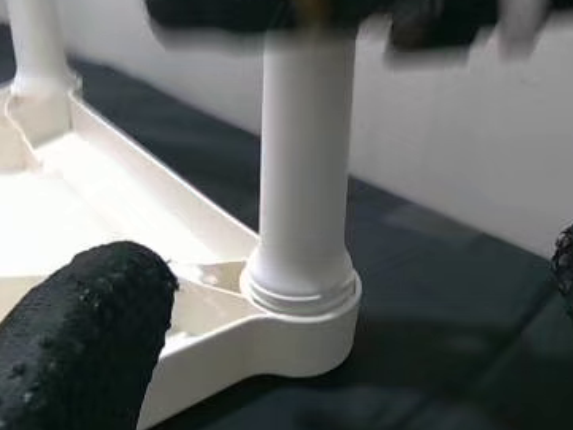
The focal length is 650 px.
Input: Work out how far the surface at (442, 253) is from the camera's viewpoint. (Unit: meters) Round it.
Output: 0.47 meters
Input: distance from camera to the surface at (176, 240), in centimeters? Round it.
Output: 46 centimeters
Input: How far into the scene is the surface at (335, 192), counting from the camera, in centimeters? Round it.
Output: 34 centimeters
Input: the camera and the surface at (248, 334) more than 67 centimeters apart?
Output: no
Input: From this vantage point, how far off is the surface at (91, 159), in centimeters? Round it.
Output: 56 centimeters
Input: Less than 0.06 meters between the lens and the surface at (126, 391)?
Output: no
